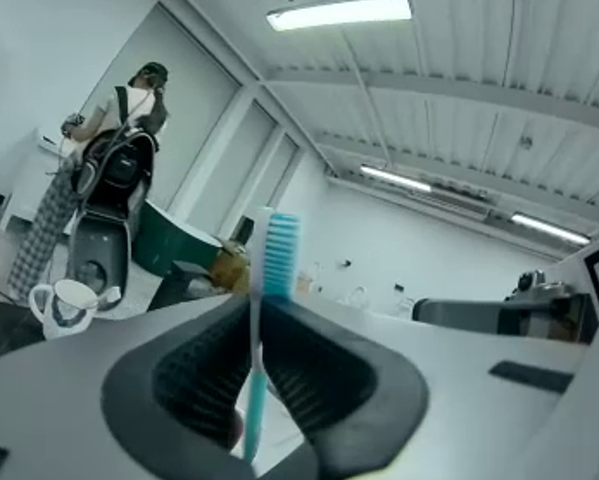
Which of point 370,301 and point 95,14 is the camera farther from?
Answer:
point 370,301
If you measured from the camera, would point 226,102 or point 297,168 be closer?
Answer:
point 226,102
Which is the closer of the two, point 107,57 or point 180,118?
Answer:
point 107,57
What depth does the camera see point 315,221 at? (in centimeters)
Answer:
564 cm
If you stretched a string from point 226,102 straight to point 370,301, how long would it be? (in centimeters)
Answer:
421 cm
